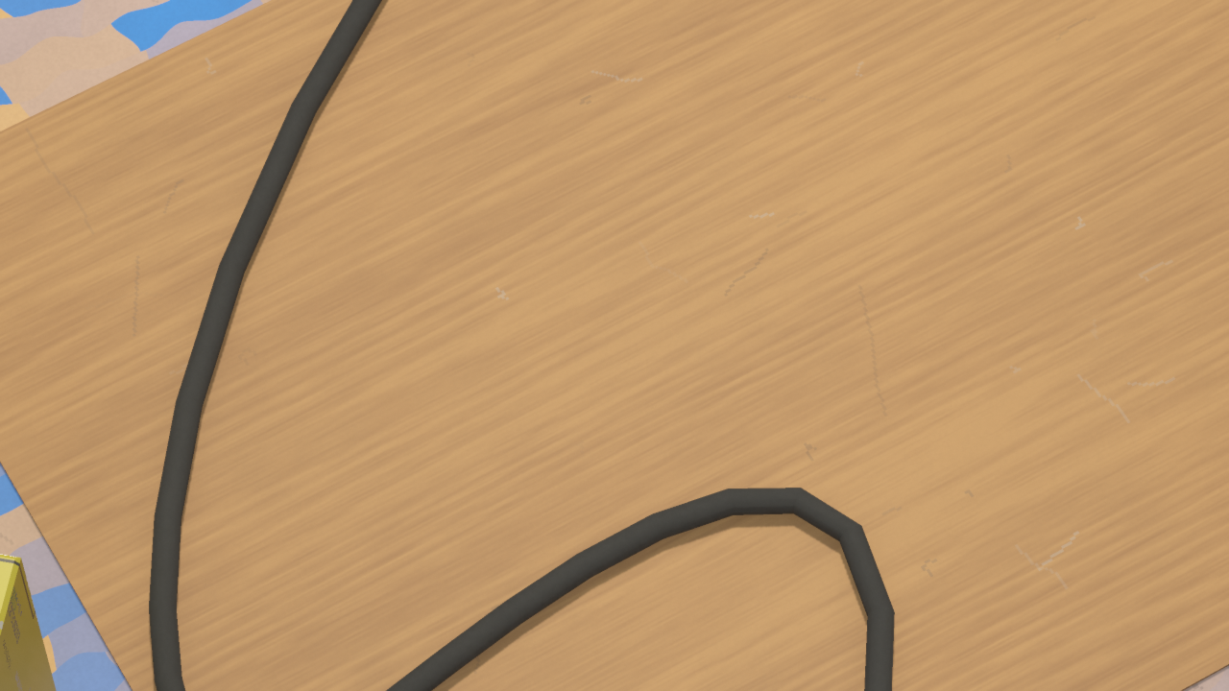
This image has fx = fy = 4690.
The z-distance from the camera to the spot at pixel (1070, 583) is 33.4 inches.
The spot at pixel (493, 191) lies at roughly 34.8 inches from the camera.
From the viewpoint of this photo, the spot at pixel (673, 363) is 34.2 inches away.
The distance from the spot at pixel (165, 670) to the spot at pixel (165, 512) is 1.2 inches.
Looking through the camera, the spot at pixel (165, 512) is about 33.4 inches away.
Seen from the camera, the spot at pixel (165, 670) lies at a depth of 32.8 inches.
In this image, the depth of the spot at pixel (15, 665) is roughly 30.9 inches.
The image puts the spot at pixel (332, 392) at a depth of 34.1 inches.
